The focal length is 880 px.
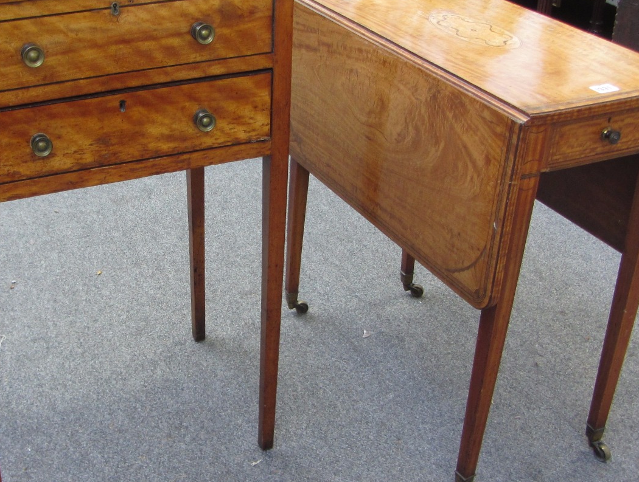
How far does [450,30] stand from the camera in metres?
1.62

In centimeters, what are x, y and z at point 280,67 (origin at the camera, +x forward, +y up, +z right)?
(137, 27, -6)

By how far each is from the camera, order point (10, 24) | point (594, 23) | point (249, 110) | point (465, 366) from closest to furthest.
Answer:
point (10, 24) → point (249, 110) → point (465, 366) → point (594, 23)

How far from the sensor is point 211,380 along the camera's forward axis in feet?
6.17

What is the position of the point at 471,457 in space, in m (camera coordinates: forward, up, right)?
(1.60, -0.39, 0.27)

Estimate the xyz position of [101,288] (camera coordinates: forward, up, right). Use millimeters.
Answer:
(2129, -115, -528)

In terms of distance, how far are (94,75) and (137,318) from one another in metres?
0.91

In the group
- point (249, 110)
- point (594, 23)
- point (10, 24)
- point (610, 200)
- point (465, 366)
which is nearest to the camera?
point (10, 24)

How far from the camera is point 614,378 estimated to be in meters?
1.70

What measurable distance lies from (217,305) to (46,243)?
0.52 meters

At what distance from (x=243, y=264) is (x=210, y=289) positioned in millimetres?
130

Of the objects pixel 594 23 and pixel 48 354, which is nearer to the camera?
pixel 48 354

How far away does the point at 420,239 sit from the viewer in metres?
1.59

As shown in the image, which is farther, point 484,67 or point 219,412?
point 219,412

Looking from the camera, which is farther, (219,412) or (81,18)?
(219,412)

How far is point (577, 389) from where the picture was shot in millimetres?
1914

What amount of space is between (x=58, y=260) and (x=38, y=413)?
1.82 ft

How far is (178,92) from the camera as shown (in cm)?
131

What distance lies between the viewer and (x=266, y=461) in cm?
169

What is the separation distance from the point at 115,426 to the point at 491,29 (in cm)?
105

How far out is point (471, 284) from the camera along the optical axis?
146cm

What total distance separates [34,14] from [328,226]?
137 centimetres

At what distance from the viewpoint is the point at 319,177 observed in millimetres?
1898
